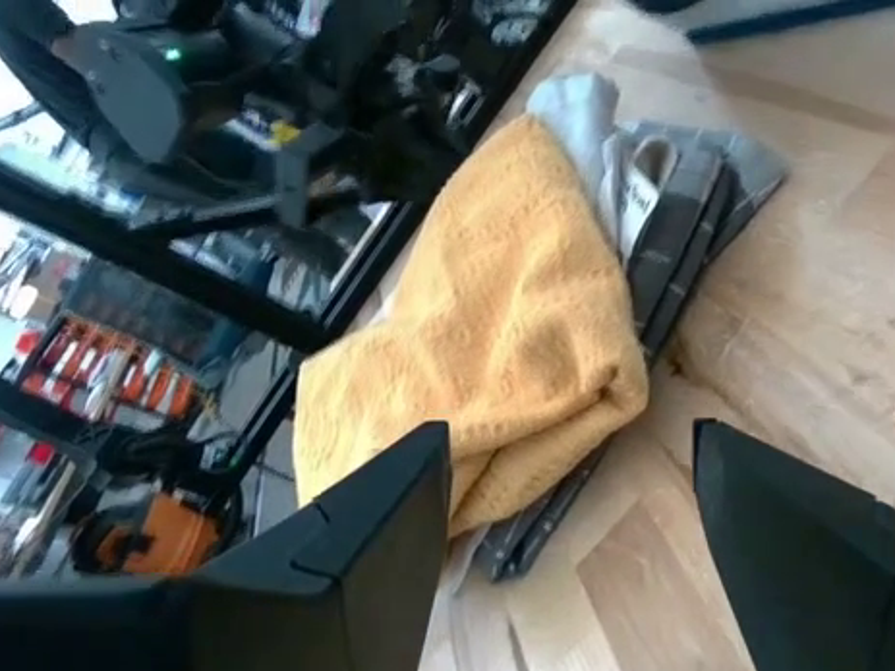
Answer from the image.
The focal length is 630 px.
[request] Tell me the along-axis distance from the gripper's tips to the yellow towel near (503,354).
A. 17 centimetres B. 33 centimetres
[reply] A.
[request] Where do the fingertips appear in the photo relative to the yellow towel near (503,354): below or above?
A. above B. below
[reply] B.
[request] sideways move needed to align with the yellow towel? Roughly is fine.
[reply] left 2 centimetres
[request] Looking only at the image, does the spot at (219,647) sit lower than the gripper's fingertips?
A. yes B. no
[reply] A.
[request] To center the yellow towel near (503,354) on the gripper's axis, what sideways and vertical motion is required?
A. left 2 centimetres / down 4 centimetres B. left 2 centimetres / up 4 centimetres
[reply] A.
